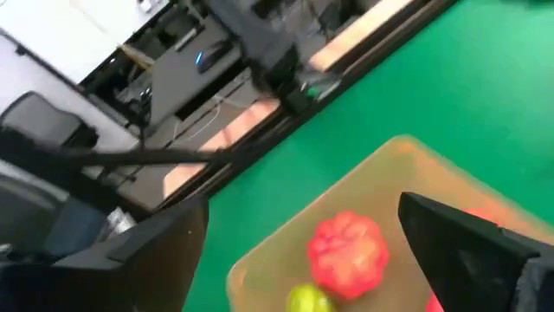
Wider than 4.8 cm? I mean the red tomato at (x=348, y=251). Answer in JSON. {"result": true}
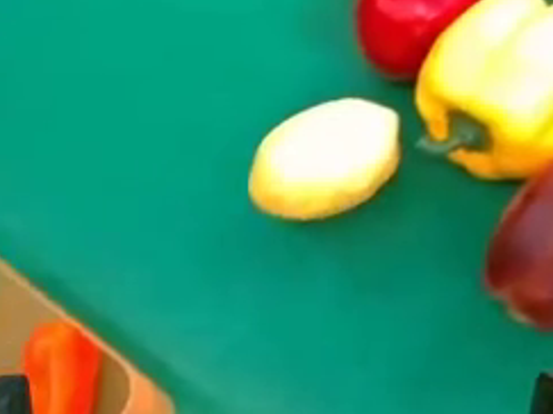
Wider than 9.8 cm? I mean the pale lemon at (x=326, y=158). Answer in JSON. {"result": false}
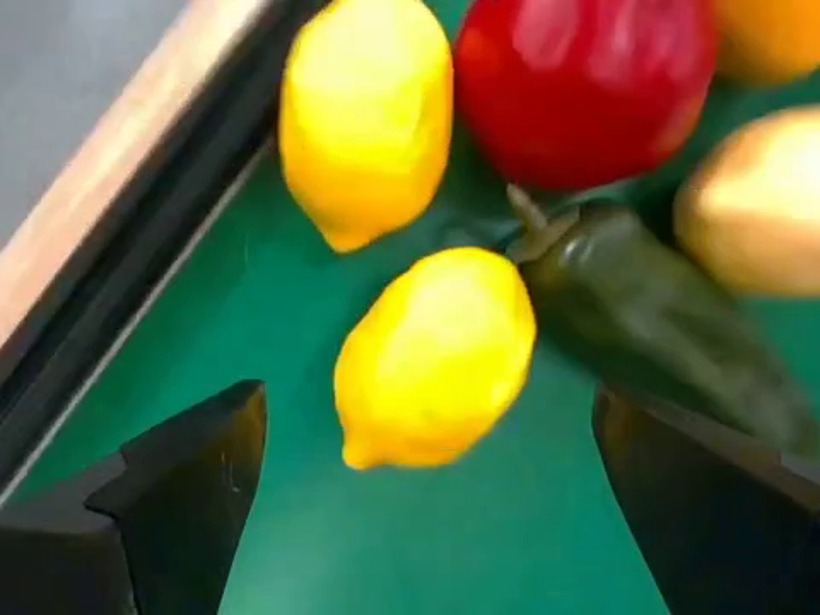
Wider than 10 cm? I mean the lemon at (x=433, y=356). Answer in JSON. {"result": false}
